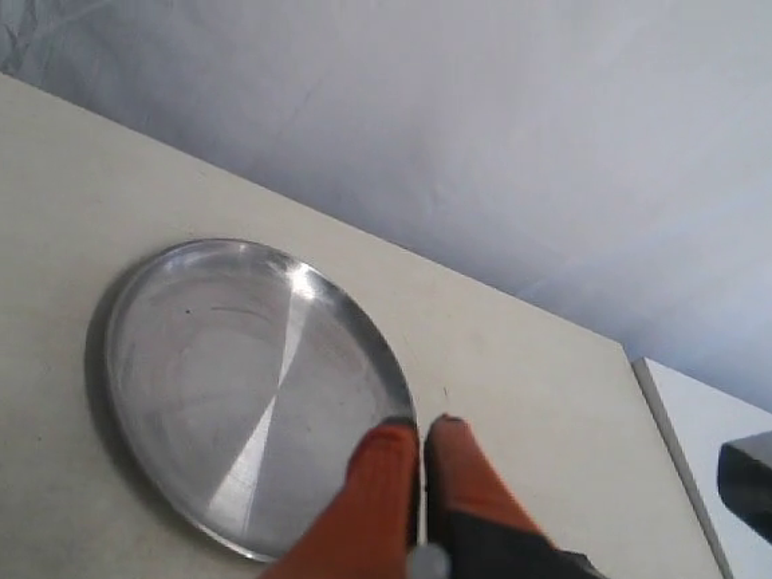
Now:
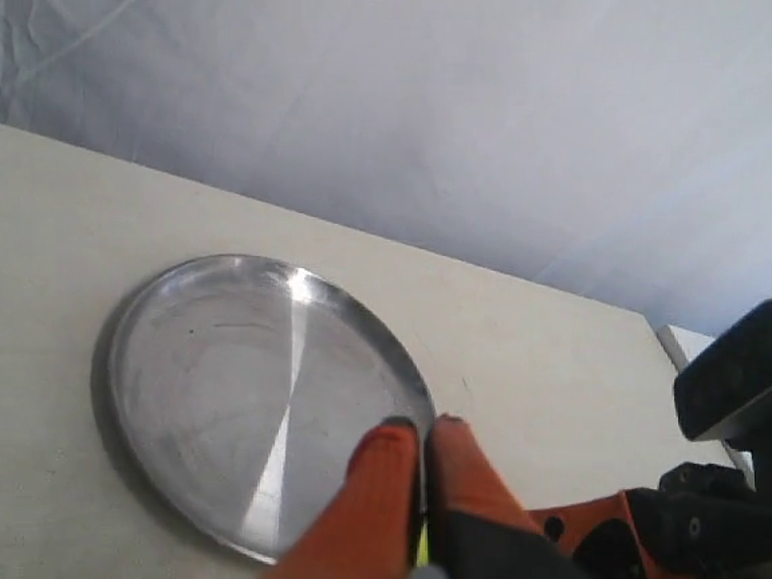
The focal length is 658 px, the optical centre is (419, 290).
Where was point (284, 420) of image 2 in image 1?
[268, 411]
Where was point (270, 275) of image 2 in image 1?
[270, 264]
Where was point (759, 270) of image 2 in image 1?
[734, 313]
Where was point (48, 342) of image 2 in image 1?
[46, 307]
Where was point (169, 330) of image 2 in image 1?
[166, 308]
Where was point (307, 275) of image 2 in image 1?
[308, 269]
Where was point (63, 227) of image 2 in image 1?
[71, 191]
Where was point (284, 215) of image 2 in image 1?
[288, 204]
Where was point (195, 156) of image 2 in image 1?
[203, 133]
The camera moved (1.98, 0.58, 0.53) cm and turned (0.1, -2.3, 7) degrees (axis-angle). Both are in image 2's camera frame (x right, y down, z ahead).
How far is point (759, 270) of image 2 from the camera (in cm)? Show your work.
In image 1: (734, 313)
Lens distortion: small
Without the rotation = (734, 313) rotated by (-0.1, 2.3, -7) degrees = (768, 274)
Parallax in x = 768 - 759 = 9 px, too small to triangulate
Depth ≈ 113.9 cm
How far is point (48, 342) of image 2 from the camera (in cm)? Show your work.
In image 1: (46, 307)
Lens distortion: small
Without the rotation = (46, 307) rotated by (-0.1, 2.3, -7) degrees = (85, 351)
Parallax in x = 85 - 48 = 37 px
Pixels from centre = 85 - 419 = -334 px
Depth = (focal length · move right - pixels from centre · move ahead) / parallax = (658 · 1.98 - (-334) · 0.53) / 37 = (1302.84 - (-177.02)) / 37 = 1479.86 / 37 = 40.0 cm
